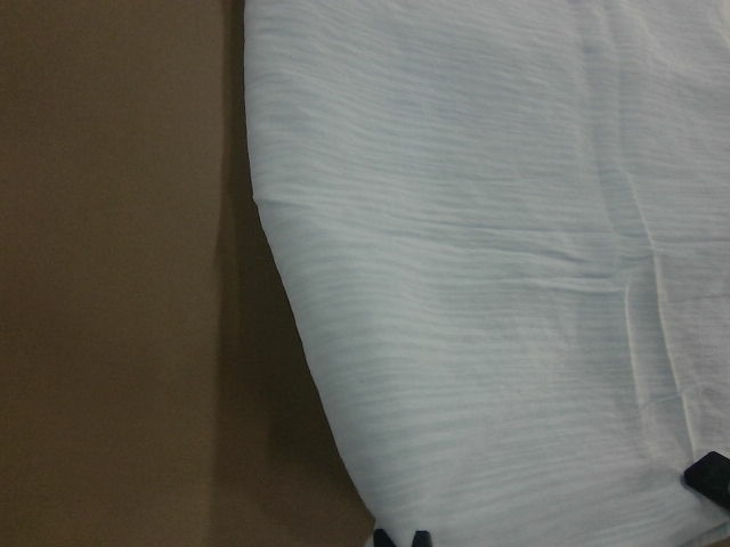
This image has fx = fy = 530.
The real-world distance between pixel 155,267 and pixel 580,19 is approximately 27 cm.
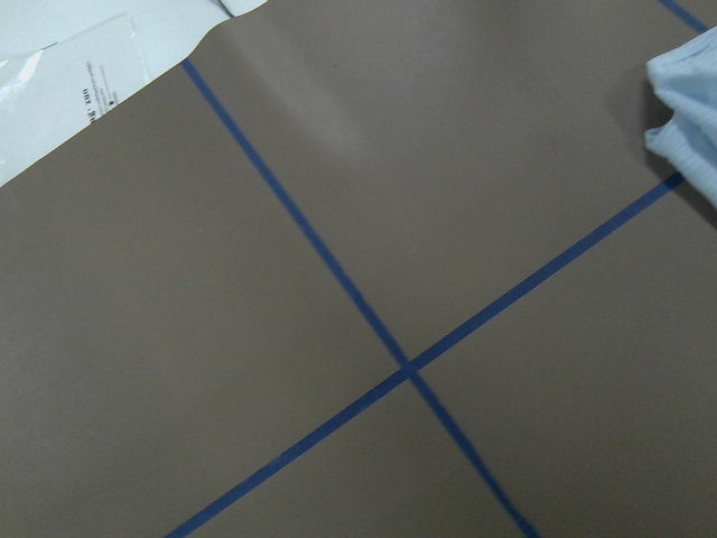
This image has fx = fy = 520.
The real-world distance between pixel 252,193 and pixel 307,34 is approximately 18 cm.
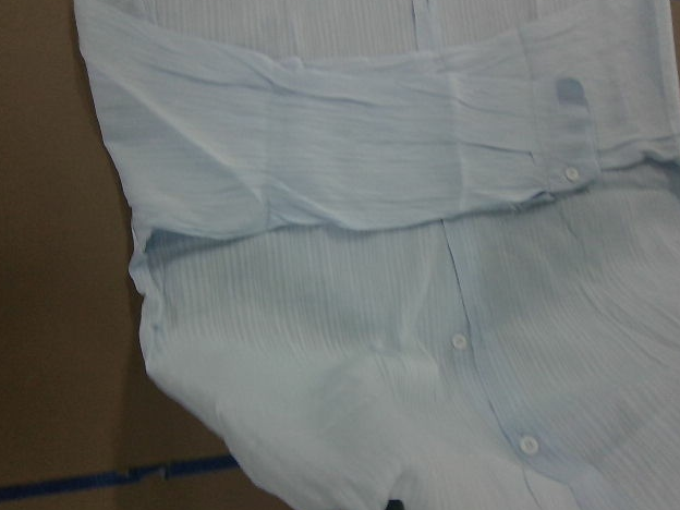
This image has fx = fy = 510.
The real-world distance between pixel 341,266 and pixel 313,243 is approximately 3 cm.
